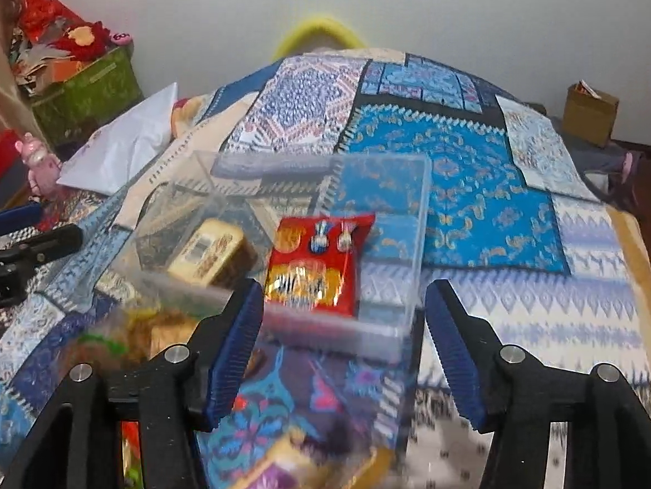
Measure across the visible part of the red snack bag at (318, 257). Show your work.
True size ≈ 7.6 cm
Edge pixels: (273, 248), (358, 266)
Apparent size = √((358 − 273)² + (266 − 248)²) = 87 px
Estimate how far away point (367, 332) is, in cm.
20.1
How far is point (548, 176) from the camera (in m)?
0.378
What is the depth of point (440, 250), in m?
0.306
